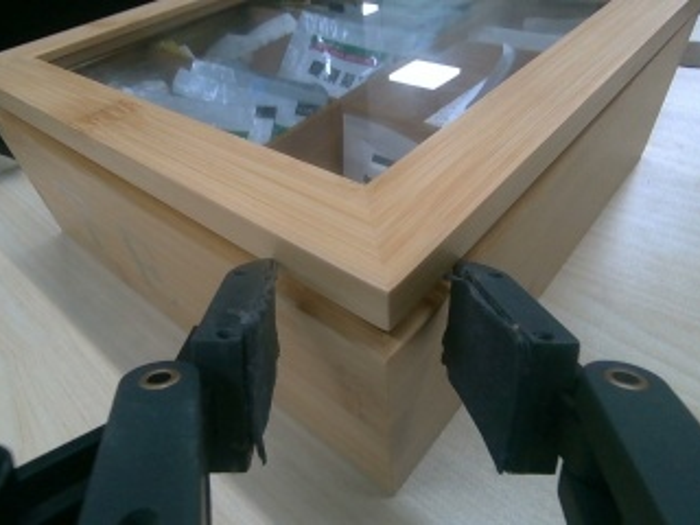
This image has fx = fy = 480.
Q: distance from camera to the spot at pixel (x=672, y=99)? Use inches.
A: 12.2
Q: distance from camera to the box @ (x=337, y=219)? Use inches.
A: 3.6
Q: distance from camera to the spot at pixel (x=690, y=267)? Use inches.
A: 8.2
Q: distance from camera to the spot at pixel (x=252, y=145)? Use inches.
A: 4.7
